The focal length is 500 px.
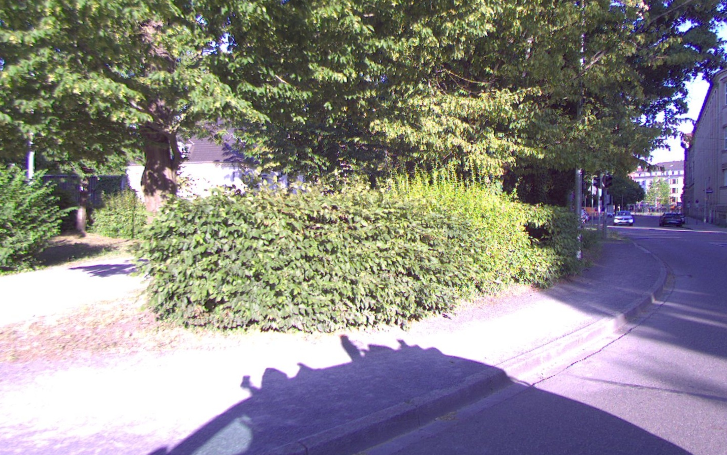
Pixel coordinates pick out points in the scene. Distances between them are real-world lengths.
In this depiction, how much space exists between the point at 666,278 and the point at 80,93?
1120cm

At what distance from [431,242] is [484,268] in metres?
1.48

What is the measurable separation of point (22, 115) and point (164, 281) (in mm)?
2303

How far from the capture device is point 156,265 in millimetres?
5008

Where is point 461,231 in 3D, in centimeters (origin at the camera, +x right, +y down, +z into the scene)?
(129, 5, 669)

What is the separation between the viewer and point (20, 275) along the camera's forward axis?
9277mm

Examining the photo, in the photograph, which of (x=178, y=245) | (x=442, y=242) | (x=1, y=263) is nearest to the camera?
(x=178, y=245)

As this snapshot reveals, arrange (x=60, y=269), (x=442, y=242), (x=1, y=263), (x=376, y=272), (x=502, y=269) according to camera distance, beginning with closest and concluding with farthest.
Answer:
(x=376, y=272) → (x=442, y=242) → (x=502, y=269) → (x=1, y=263) → (x=60, y=269)

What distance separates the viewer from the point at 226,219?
5.05m

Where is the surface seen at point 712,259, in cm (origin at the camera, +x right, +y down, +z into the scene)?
(1061, 92, 1581)

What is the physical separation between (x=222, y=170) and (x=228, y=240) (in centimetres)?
4347

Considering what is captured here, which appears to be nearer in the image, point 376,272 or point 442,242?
point 376,272

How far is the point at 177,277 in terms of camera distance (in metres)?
5.08

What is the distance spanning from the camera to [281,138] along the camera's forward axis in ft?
55.1

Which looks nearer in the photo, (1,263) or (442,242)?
(442,242)

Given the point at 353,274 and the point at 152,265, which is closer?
the point at 152,265

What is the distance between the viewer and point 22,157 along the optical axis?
5.36m

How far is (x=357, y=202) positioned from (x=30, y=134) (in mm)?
3489

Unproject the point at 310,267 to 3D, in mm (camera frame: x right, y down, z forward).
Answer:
(-549, 390, 5215)

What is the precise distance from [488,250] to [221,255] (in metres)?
4.10

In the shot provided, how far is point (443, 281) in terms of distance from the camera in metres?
6.46

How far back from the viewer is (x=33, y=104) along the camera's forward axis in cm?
510

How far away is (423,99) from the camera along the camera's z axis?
920 cm
